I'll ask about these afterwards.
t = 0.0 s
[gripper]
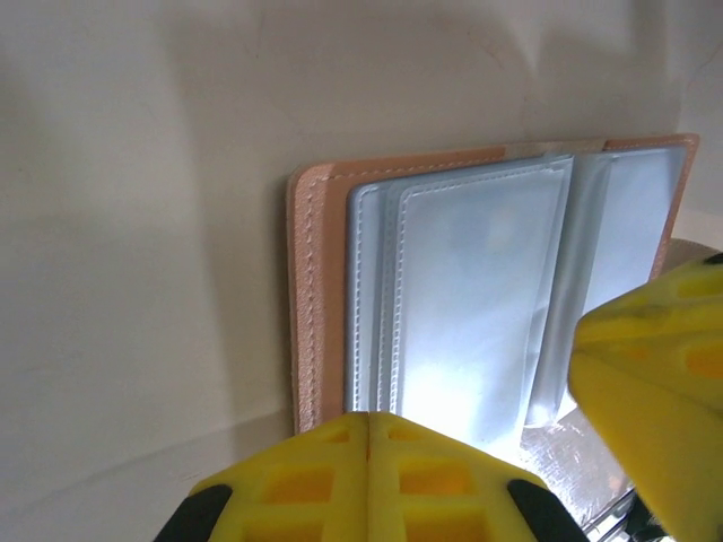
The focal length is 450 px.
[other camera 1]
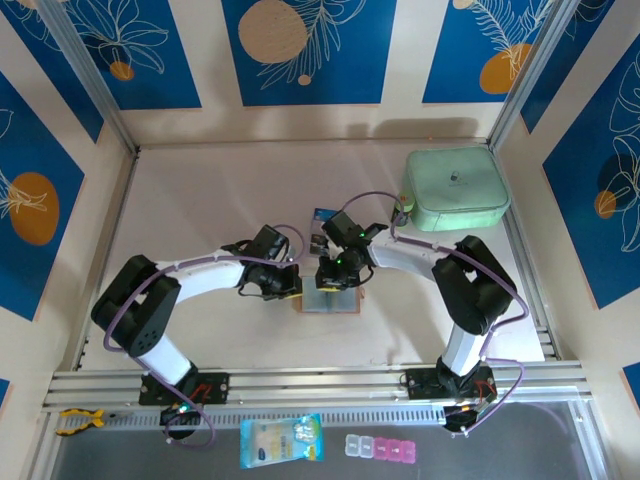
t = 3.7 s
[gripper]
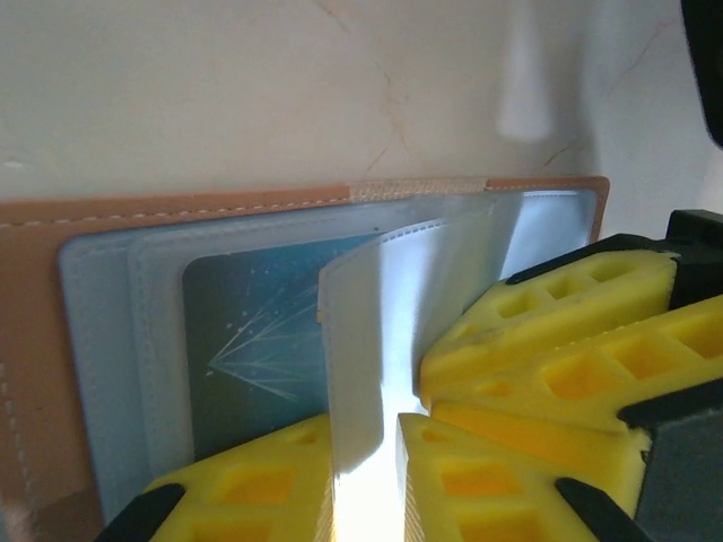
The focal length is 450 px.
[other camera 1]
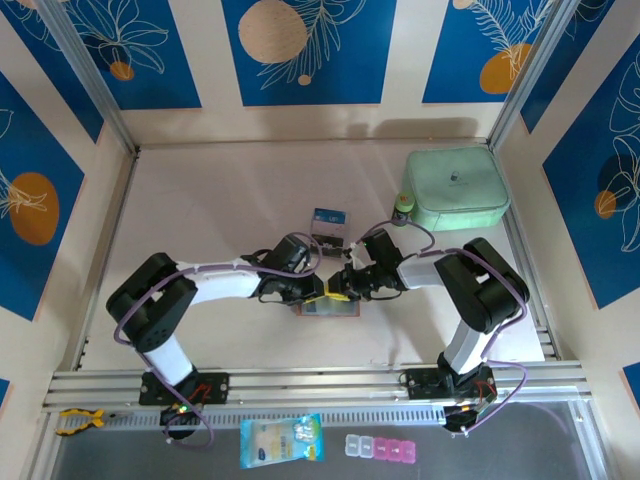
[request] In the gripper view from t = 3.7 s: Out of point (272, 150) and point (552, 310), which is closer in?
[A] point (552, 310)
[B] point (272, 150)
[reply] B
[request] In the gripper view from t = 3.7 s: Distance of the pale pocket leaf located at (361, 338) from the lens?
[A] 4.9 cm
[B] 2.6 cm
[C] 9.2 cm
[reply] C
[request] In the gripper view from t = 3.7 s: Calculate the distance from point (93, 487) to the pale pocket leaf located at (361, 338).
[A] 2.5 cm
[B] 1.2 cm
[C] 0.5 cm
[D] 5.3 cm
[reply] D
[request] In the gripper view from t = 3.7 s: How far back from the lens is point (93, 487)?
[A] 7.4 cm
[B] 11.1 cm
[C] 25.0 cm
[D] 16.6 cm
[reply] A
